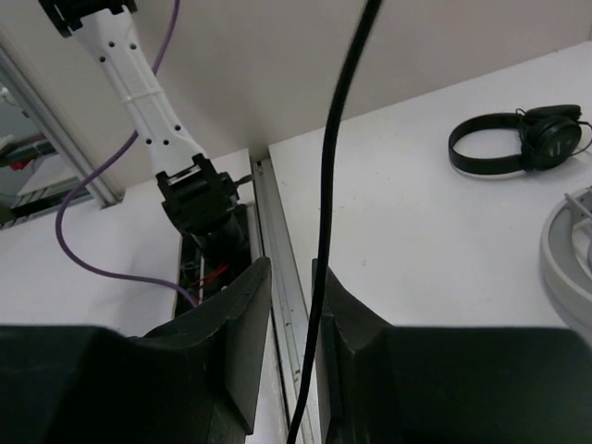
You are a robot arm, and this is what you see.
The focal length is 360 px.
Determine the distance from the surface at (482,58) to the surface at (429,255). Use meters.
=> ~0.511 meters
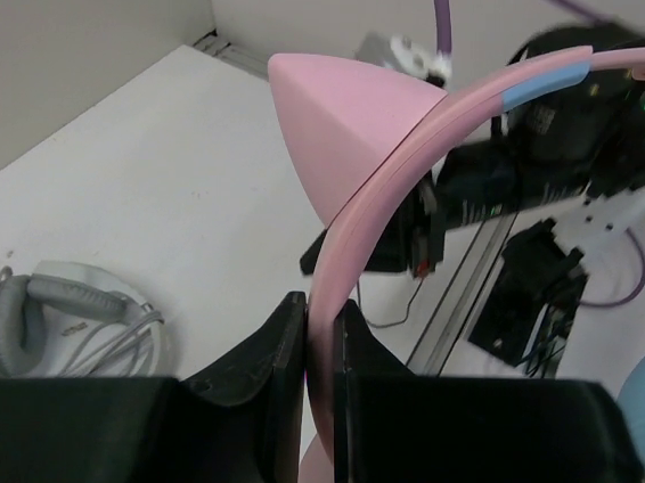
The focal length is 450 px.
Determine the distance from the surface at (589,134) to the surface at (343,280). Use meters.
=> ~0.209 meters
